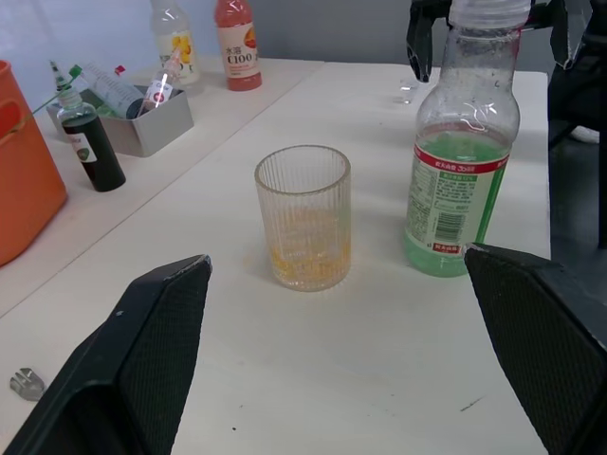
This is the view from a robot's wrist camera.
depth reading for the point at column 327, row 354 (millimeters) = 253
estimated depth of the point at column 276, row 119 (millimeters) = 556
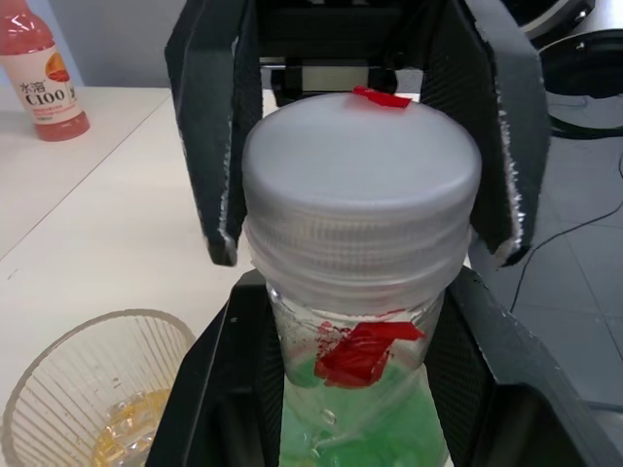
depth reading for the point at column 64, row 111 (millimeters) = 475
estimated depth of the point at column 56, row 191 (millimeters) = 403
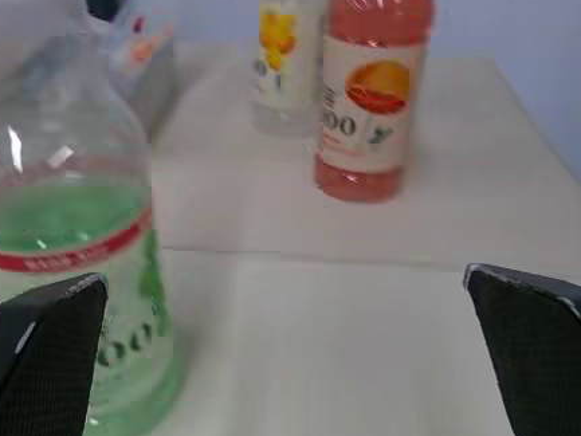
depth reading for the point at column 352, row 71 (millimeters) = 323
estimated depth of the point at column 243, row 435 (millimeters) = 209
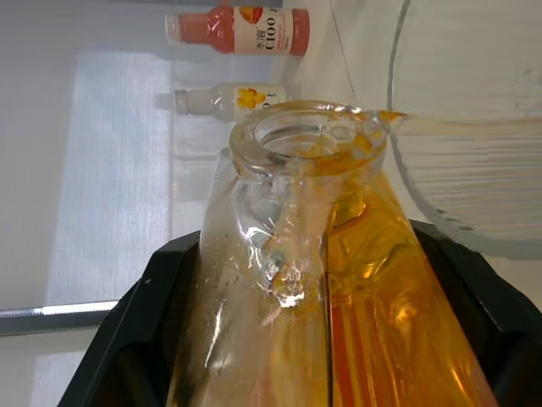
depth reading for the point at column 288, row 266 (millimeters) = 72
estimated depth of the point at column 538, row 146 (millimeters) = 141
